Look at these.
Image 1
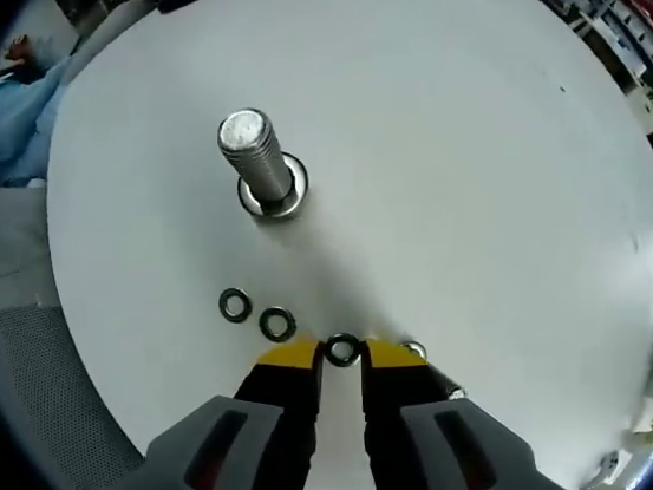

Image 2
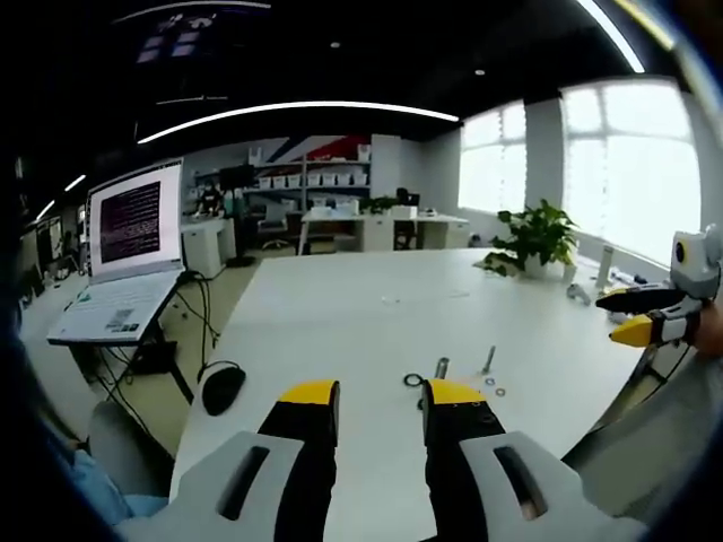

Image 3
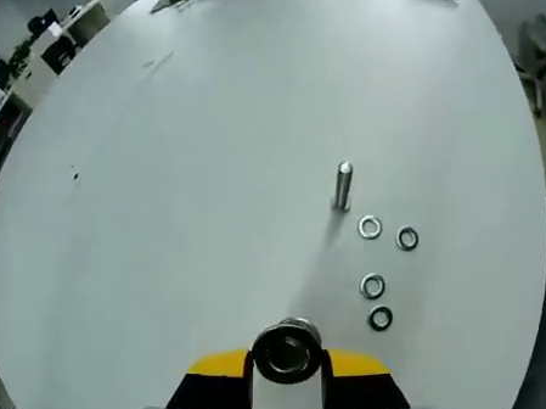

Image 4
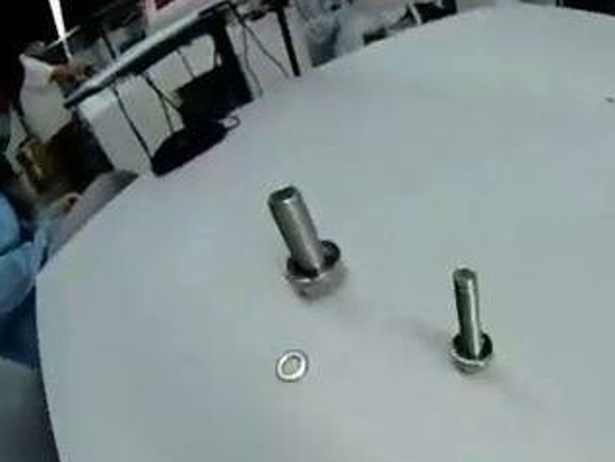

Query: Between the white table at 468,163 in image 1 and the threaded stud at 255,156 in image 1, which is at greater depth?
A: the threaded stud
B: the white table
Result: B
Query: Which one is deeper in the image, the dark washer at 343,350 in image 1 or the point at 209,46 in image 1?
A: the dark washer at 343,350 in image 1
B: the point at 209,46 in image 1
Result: B
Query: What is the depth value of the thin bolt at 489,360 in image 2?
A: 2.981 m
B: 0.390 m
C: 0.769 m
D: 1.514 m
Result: B
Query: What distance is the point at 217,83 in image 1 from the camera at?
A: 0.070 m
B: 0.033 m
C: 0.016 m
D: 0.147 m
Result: D
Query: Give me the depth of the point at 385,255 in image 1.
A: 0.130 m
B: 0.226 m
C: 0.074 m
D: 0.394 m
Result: A
